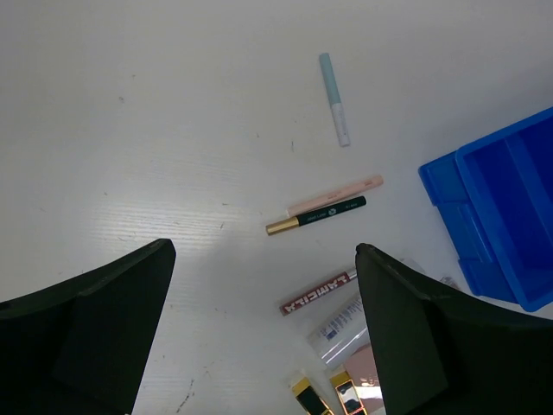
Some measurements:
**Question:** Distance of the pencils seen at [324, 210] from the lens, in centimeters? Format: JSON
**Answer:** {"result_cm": 41.8}

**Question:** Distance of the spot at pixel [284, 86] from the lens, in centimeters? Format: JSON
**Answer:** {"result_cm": 43.8}

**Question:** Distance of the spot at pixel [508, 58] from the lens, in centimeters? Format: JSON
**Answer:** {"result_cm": 49.0}

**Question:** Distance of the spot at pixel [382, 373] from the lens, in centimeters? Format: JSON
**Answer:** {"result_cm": 11.4}

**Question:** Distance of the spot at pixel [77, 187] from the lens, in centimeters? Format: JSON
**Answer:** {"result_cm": 39.0}

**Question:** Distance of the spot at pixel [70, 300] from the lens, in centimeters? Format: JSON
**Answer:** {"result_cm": 8.0}

